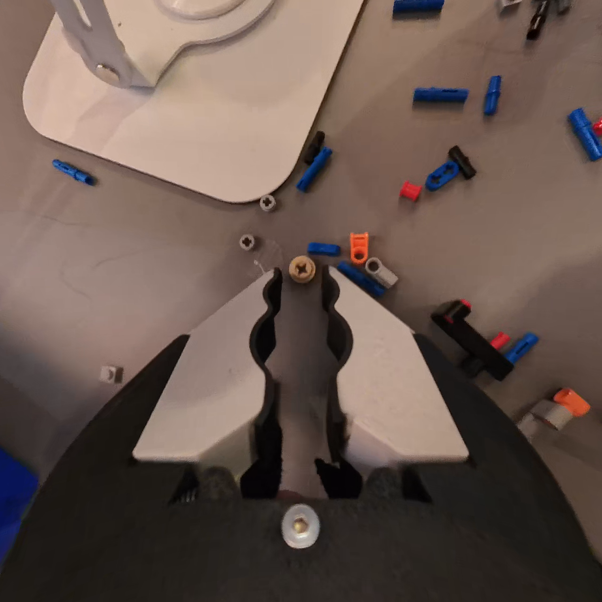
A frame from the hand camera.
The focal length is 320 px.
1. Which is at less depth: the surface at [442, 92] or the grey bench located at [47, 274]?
surface at [442, 92]
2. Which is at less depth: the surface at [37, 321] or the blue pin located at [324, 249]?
blue pin located at [324, 249]
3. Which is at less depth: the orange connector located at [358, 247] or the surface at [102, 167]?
orange connector located at [358, 247]
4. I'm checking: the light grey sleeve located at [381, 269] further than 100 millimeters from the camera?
yes
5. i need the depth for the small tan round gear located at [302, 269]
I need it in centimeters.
15
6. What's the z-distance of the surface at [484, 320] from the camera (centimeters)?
14
